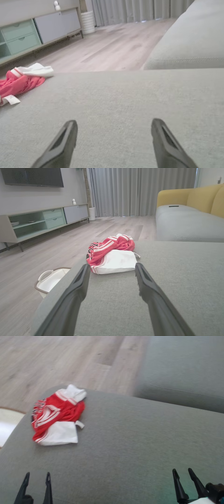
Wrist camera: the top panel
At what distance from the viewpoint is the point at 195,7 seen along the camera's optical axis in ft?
4.751

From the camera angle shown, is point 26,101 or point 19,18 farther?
point 19,18

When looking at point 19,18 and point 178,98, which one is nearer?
point 178,98

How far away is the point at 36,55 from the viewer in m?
2.816

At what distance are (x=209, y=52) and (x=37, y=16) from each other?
7.751 feet

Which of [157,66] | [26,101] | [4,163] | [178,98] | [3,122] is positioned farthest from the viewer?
[157,66]

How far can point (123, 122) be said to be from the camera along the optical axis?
0.865 feet

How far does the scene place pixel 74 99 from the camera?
365 mm

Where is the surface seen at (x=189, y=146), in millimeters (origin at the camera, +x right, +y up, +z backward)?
(88, -71, -201)

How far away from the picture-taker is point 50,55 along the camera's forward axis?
8.547 feet

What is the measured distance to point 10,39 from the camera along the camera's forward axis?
213.9 cm

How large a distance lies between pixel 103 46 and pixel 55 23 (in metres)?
0.817

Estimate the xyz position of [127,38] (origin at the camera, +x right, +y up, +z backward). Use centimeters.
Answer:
(21.3, 62.8, -269.0)

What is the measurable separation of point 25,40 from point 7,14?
537 millimetres

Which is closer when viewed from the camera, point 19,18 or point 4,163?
point 4,163

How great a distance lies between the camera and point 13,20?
8.481 feet

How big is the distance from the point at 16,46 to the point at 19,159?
7.380 ft

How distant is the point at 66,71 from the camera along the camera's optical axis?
1.856 m

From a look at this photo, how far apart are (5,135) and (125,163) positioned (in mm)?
223

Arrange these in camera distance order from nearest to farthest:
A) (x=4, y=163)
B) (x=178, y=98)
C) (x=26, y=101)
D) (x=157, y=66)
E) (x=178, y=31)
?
(x=4, y=163)
(x=178, y=98)
(x=26, y=101)
(x=157, y=66)
(x=178, y=31)

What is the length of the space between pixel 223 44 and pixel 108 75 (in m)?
0.395

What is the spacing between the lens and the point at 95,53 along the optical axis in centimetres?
227.7

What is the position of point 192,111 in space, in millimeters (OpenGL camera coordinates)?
(113, -39, -256)
